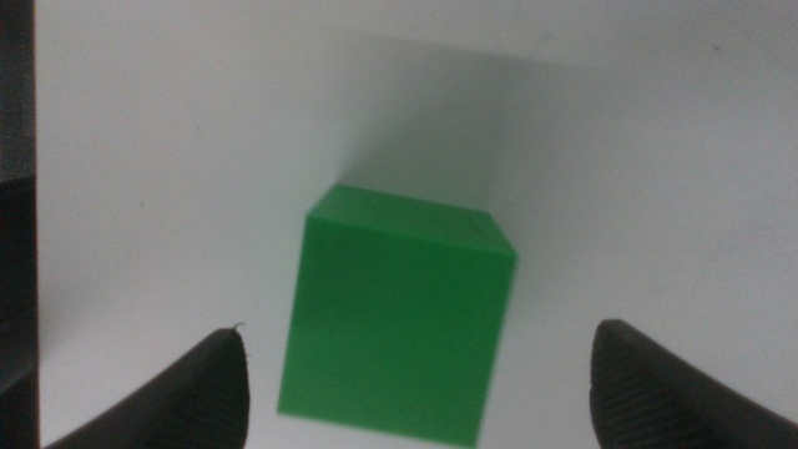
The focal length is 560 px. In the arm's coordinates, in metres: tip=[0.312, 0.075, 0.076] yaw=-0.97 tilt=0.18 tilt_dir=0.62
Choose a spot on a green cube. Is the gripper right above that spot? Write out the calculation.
Green cube: pixel (397, 327)
Spot straight below the gripper: (421, 339)
Error right in the image ≈ -0.006 m
Error up in the image ≈ 0.003 m
Image right, in the arm's axes = (cos(yaw), sin(yaw)) = (cos(-0.97), sin(-0.97)) = (0.565, -0.825)
Image up, in the arm's axes = (-sin(yaw), cos(yaw)) = (0.825, 0.565)
Move = error right × image right + error up × image up = -0.006 × (0.565, -0.825) + 0.003 × (0.825, 0.565) = (-0.001, 0.007) m
Goal = tip + move = (0.312, 0.075) + (-0.001, 0.007) = (0.311, 0.082) m
Distance to move = √((-0.001)² + 0.007²) = 0.007 m
Lined up (within 0.02 m)? 0.007 < 0.02, so yes
